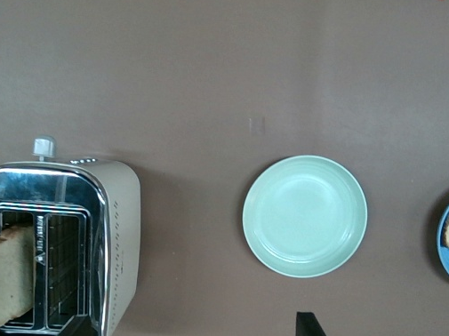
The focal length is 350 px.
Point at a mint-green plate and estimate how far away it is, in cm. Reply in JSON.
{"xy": [305, 210], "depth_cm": 56.3}
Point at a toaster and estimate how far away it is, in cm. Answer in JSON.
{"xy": [79, 204], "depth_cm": 38.2}
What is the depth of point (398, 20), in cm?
53.4
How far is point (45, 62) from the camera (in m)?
0.539
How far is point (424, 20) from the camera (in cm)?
53.4
